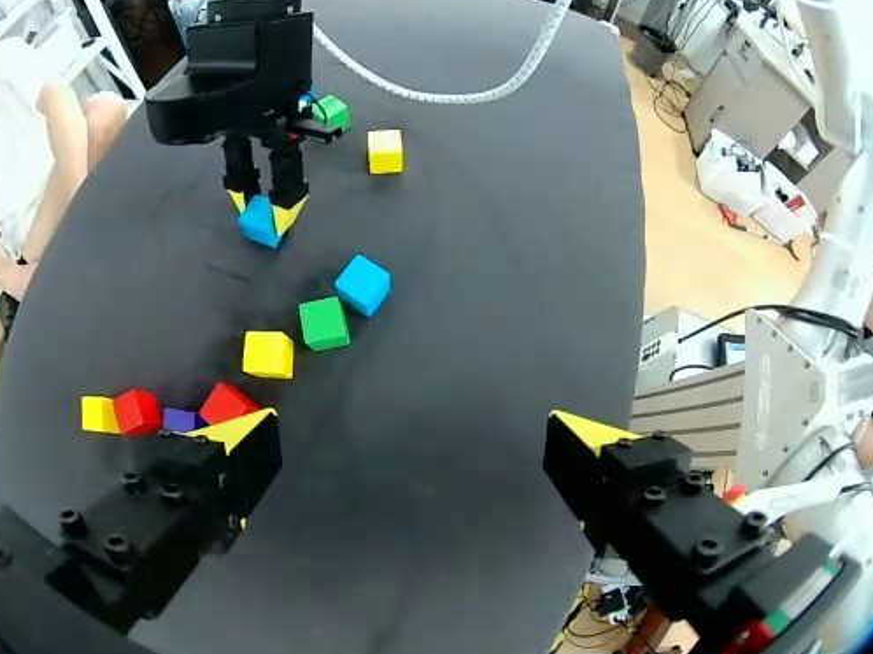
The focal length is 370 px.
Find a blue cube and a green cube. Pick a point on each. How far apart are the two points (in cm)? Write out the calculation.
Blue cube: at (365, 283), depth ≈ 26.7 cm
Green cube: at (321, 316), depth ≈ 25.7 cm
Difference in the image plane ≈ 3.9 cm
Depth difference = 26.7 − 25.7 = 1.0 cm
Distance = √(difference in the image plane² + depth difference²) = √(3.9² + 1.0²) = 4.0 cm
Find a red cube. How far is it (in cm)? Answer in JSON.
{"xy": [139, 409], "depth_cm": 22.0}
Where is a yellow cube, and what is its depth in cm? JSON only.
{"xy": [267, 351], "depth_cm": 24.5}
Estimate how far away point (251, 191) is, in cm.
28.6
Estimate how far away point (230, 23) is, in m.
0.156
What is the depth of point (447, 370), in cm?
27.4
